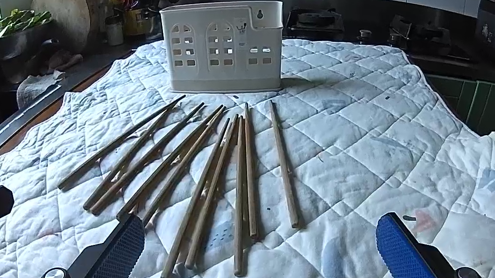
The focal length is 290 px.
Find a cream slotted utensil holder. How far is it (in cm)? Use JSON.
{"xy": [222, 47], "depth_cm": 42.7}
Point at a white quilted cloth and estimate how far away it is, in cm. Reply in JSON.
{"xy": [376, 154], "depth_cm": 31.8}
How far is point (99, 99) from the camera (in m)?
0.472
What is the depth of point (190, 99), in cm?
44.4
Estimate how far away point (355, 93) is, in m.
0.461
